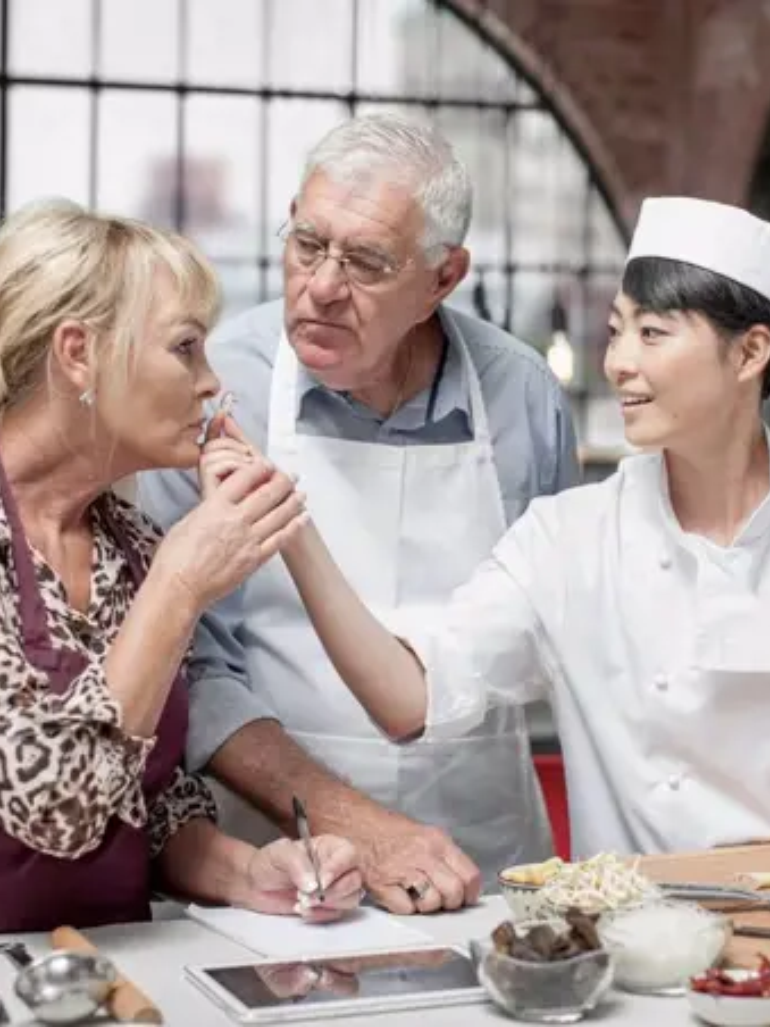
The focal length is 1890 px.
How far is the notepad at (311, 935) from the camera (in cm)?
219.1
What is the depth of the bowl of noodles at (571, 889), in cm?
201.4
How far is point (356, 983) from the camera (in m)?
1.93
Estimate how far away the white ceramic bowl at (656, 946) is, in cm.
190.4
